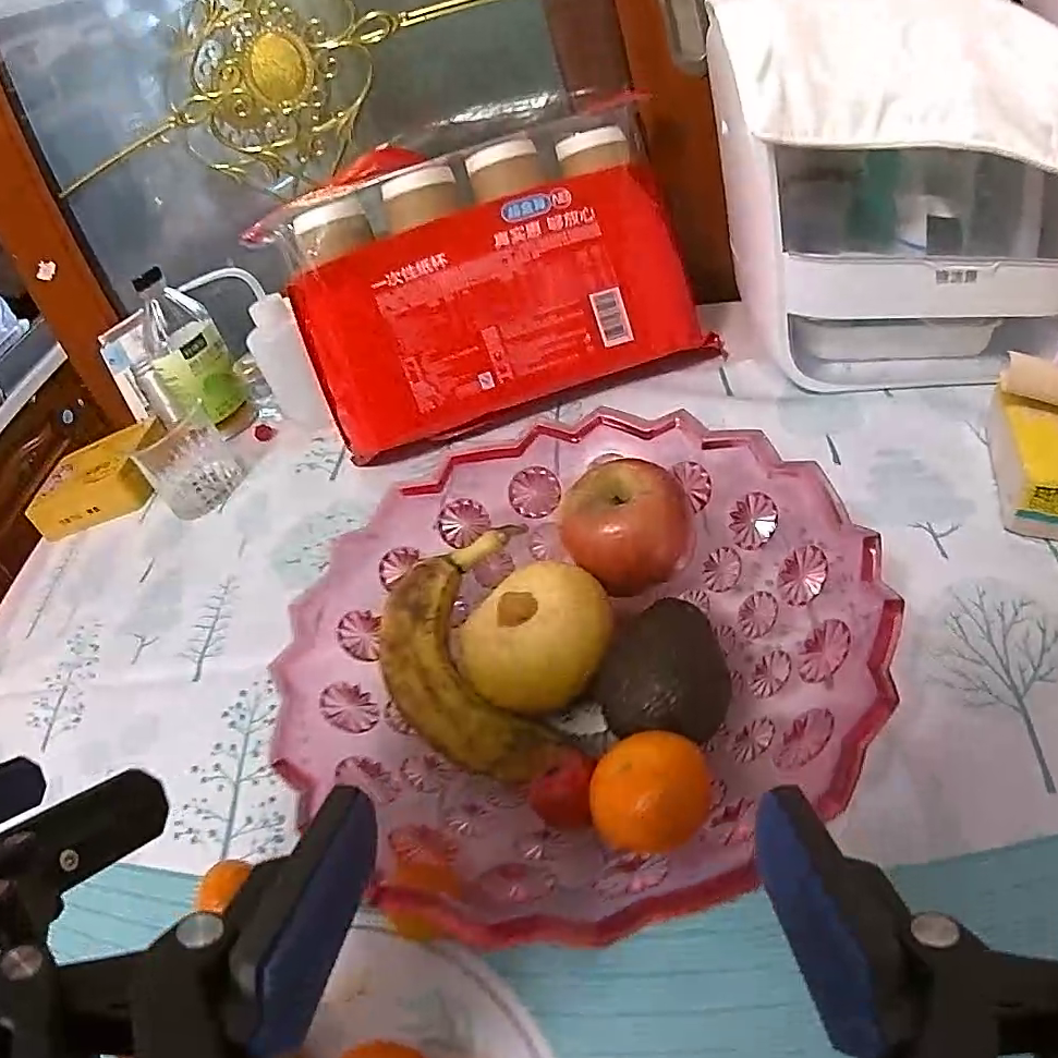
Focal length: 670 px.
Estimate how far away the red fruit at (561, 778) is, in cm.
27.5
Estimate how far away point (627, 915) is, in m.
0.194
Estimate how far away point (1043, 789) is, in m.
0.240
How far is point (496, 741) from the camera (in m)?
0.283
